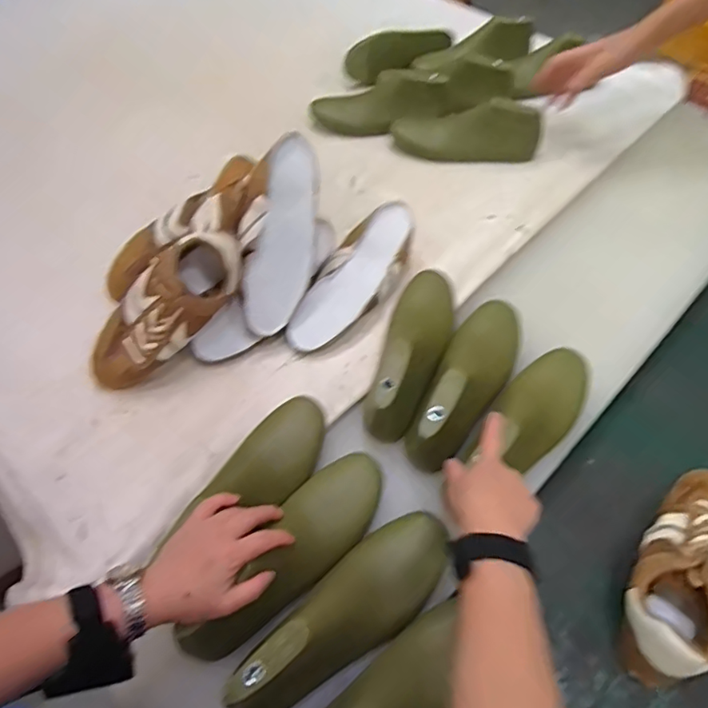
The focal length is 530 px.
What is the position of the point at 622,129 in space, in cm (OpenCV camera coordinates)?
(50.8, -42.6, 100.1)

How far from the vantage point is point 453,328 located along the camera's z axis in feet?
2.369

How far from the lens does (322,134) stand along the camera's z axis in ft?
3.357

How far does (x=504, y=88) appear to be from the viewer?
1004 mm

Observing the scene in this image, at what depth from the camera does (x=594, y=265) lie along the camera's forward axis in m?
0.828

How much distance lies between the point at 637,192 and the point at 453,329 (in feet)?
1.549

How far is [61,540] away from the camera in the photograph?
0.610m

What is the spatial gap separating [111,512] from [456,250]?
0.603 meters

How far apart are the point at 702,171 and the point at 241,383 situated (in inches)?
34.67

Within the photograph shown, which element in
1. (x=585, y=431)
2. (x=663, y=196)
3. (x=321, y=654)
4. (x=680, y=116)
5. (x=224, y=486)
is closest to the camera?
(x=321, y=654)

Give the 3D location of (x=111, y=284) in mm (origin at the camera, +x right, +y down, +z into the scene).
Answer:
(-345, -98, 752)

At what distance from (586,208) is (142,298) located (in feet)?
2.330

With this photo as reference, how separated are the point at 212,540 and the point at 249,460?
0.372ft

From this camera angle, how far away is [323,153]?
100.3 centimetres

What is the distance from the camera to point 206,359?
0.704m

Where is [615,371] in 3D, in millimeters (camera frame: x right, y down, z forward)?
(359, 25, 726)

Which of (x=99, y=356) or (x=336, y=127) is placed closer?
(x=99, y=356)

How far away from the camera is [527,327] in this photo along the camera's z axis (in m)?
0.752

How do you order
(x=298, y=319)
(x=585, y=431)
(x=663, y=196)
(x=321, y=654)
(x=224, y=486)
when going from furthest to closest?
(x=663, y=196) > (x=298, y=319) > (x=585, y=431) > (x=224, y=486) > (x=321, y=654)

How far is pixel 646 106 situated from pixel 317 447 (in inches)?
36.56

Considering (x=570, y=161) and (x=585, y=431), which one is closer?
(x=585, y=431)

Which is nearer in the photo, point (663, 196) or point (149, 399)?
point (149, 399)

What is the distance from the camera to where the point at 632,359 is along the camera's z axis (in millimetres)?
740
